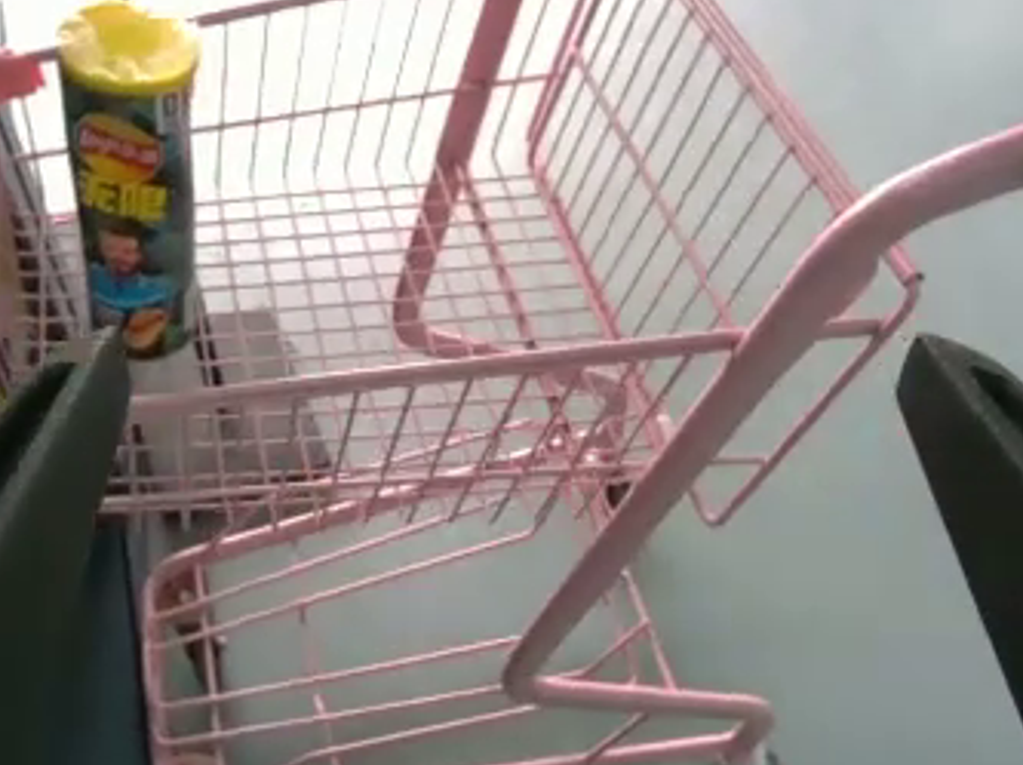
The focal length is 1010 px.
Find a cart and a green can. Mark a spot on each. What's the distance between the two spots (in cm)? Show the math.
Cart: at (898, 201), depth ≈ 40.1 cm
Green can: at (130, 170), depth ≈ 52.2 cm
Offset in the image plane ≈ 34.4 cm
Depth offset = 52.2 − 40.1 = 12.1 cm
Straight-line distance = √(offset in the image plane² + depth offset²) = √(34.4² + 12.1²) = 36.5 cm
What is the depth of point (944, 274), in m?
1.583
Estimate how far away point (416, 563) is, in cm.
119.8
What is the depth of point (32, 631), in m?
0.090
